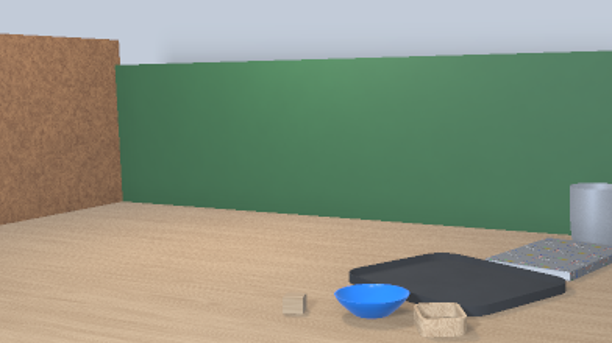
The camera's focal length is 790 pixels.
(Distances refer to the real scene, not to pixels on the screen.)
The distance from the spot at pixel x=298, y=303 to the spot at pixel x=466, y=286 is 27.5 centimetres.
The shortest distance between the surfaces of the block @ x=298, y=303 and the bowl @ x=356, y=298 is 4.4 centimetres.
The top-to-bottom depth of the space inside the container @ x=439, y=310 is 1.9 centimetres.
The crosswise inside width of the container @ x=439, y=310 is 5.2 centimetres.
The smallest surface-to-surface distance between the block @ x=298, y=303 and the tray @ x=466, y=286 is 12.9 centimetres.
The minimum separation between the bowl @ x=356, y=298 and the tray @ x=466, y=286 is 2.8 centimetres.
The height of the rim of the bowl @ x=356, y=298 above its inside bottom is 2.3 centimetres.
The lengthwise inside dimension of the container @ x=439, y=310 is 6.7 centimetres.
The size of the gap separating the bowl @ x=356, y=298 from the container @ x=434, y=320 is 1.7 centimetres.
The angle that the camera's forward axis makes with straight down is 84 deg.
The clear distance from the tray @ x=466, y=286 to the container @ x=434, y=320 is 1.6 centimetres.
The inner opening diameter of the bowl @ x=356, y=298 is 9.9 centimetres.
